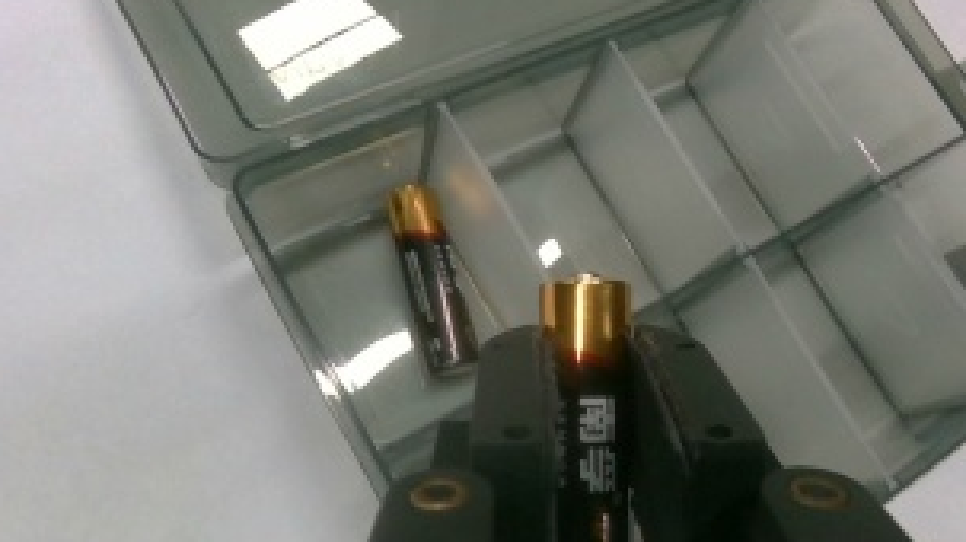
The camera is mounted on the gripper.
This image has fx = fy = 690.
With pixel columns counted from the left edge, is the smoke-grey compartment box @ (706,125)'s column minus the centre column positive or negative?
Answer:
positive
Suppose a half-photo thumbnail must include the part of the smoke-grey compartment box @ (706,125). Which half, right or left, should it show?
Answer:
right
